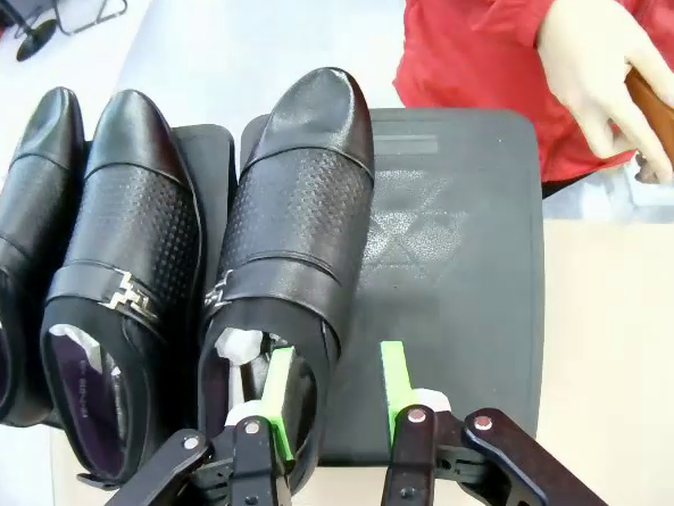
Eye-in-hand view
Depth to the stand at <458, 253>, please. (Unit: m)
Roughly 0.268 meters.
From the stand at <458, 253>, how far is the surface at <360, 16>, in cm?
Roughly 181.8 centimeters.
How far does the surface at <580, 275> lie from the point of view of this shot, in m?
Roughly 0.347 meters.
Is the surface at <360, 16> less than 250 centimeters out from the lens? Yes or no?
Yes.
